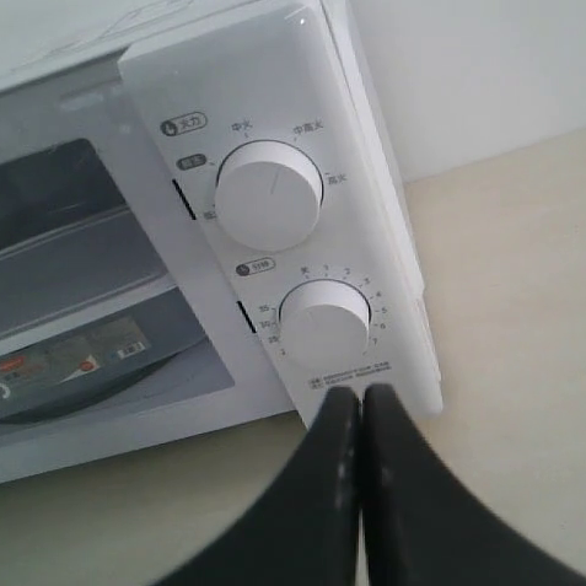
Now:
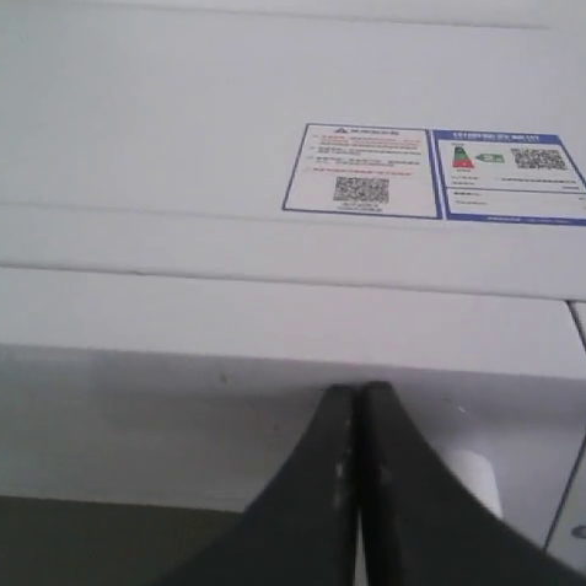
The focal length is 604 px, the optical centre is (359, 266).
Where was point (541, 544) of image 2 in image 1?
[172, 181]
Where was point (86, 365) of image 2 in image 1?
out of view
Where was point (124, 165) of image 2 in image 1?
out of view
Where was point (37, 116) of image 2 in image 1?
out of view
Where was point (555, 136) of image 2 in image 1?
out of view
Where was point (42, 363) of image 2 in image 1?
out of view
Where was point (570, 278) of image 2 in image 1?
[143, 38]
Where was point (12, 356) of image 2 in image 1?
out of view
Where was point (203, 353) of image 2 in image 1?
out of view
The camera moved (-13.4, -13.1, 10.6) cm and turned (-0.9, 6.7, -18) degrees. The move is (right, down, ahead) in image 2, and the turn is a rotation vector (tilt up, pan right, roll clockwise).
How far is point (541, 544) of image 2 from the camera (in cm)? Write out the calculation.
Match in image 1: (172, 181)
Lens distortion: small
Corrected for the turn = (172, 181) rotated by (0.9, -6.7, 18) degrees = (131, 100)
Parallax in y = 100 - 544 = -444 px
Pixels from centre = 100 - 266 = -166 px
Depth = (focal length * move down - pixels from centre * move ahead) / parallax = (604 * (-13.1) - (-166) * 10.6) / (-444) = (-7912.4 - (-1759.6)) / (-444) = -6152.8 / (-444) = 13.9 cm
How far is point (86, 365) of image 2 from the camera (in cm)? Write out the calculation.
Match in image 1: out of view, so can't triangulate
Depth by eye ≈ 11.6 cm
